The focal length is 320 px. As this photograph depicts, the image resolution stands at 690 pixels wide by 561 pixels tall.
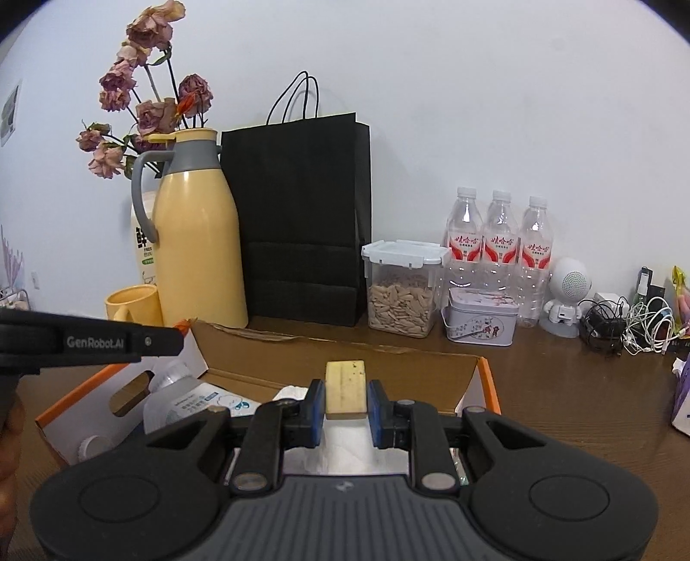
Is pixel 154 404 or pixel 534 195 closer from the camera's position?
pixel 154 404

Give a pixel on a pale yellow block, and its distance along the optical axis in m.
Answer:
(346, 388), 0.147 m

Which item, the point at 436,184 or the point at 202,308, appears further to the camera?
the point at 436,184

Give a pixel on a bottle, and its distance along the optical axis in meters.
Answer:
(181, 403), 0.191 meters

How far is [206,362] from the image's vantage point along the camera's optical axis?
363 mm

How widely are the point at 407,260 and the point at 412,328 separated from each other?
104mm

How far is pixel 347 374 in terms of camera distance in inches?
6.10

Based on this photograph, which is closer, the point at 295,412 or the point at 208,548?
the point at 208,548

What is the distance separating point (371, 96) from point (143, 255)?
1.637ft

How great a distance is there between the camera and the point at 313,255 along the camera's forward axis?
0.49 meters

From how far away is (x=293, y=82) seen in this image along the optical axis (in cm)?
48.8

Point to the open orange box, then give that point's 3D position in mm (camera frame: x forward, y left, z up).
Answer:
[489, 380], at (232, -114, -55)

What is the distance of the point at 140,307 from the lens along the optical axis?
0.41m

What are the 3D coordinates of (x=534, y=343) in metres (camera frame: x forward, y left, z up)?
(0.447, -0.301, -0.051)

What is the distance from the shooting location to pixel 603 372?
1.152 ft

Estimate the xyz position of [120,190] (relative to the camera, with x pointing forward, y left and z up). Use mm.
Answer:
(682, 624, 333)

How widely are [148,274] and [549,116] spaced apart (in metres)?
0.78

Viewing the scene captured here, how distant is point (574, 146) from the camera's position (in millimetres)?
402

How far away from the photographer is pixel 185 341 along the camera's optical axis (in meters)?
0.34

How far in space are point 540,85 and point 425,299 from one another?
449mm
